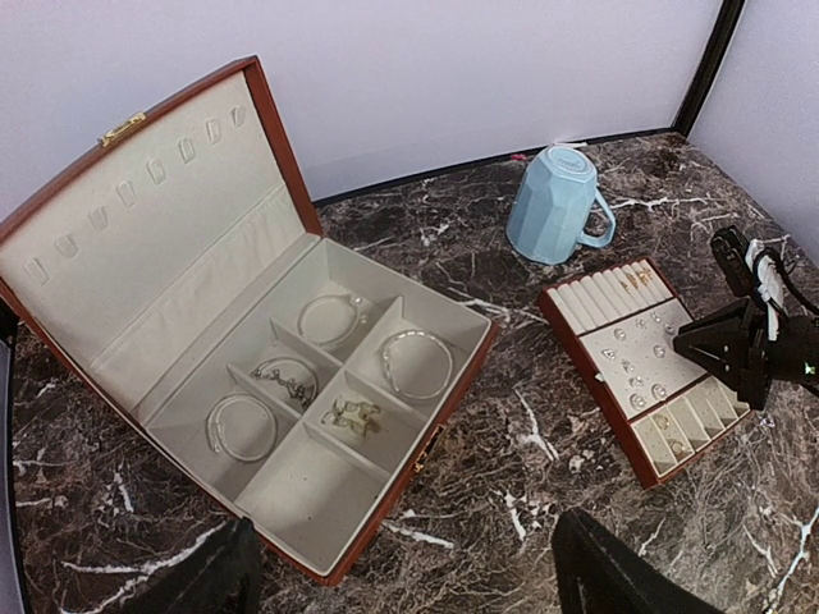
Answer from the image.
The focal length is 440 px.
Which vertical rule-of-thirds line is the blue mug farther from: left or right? left
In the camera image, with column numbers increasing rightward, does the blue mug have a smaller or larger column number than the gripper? larger
